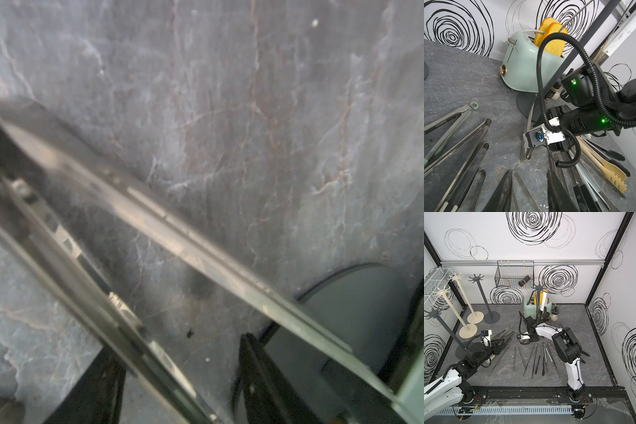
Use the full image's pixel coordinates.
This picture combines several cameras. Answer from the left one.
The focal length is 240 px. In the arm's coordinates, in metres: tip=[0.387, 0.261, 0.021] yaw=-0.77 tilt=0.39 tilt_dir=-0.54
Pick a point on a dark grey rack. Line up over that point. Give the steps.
Dark grey rack: pixel (356, 304)
Spot straight below the gripper: (174, 326)
Gap right in the image: about 0.108 m
Gap up in the image: about -0.015 m (as if seen from straight overhead; perspective puts the point's pixel above the landing spot)
Image right, in the arm's axes = (cos(yaw), sin(yaw)) = (cos(-0.77), sin(-0.77)) = (0.718, -0.696)
Image up, in the arm's axes = (-sin(yaw), cos(yaw)) = (0.696, 0.718)
Move = gap right * image right + gap up * image up = 0.108 * (0.718, -0.696) + (-0.015) * (0.696, 0.718) = (0.067, -0.086) m
Target = tip + move = (0.387, 0.261) + (0.067, -0.086) = (0.454, 0.175) m
Length of the move = sqrt(0.067^2 + (-0.086)^2) = 0.109 m
Already lined up (within 0.02 m)? 0.109 >= 0.02, so no
